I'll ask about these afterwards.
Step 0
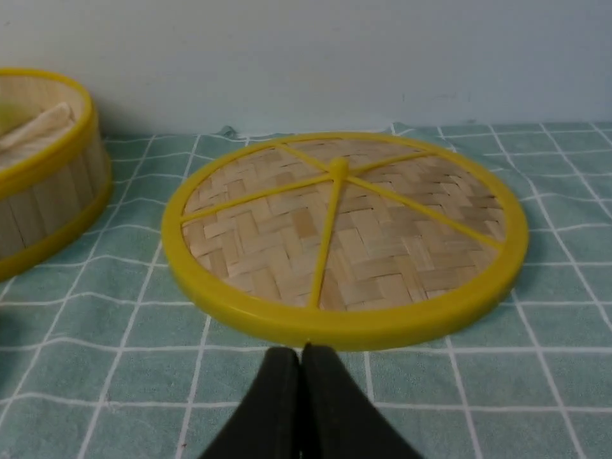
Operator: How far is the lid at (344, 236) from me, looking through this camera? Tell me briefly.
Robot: It's roughly 0.371 m from the lens.
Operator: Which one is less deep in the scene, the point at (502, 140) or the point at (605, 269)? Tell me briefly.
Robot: The nearer one is the point at (605, 269).
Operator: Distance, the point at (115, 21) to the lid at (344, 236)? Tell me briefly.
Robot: They're about 0.309 m apart.
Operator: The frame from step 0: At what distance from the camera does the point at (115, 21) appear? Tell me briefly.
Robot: I'd say 0.516 m.
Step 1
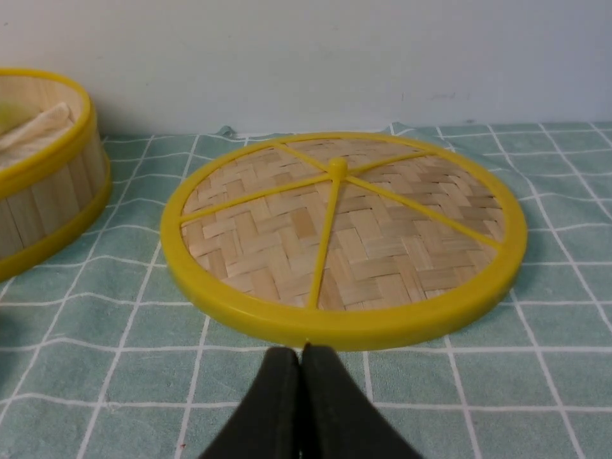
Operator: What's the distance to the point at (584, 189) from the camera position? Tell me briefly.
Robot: Approximately 0.466 m.
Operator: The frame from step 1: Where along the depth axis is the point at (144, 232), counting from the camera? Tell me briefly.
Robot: About 0.427 m.
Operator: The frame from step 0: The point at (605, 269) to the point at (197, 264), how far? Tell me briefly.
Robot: roughly 0.261 m
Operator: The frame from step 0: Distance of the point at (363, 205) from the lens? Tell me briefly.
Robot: About 0.393 m.
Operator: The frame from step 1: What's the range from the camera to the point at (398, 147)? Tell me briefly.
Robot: Maybe 0.485 m.
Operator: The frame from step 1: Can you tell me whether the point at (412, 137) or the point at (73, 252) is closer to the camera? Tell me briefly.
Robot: The point at (73, 252) is in front.
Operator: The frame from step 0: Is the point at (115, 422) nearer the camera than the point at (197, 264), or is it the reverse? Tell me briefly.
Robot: The point at (115, 422) is closer to the camera.
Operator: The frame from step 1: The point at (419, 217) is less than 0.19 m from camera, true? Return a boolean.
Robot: False
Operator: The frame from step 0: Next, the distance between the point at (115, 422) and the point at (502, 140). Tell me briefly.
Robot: That's roughly 0.415 m.
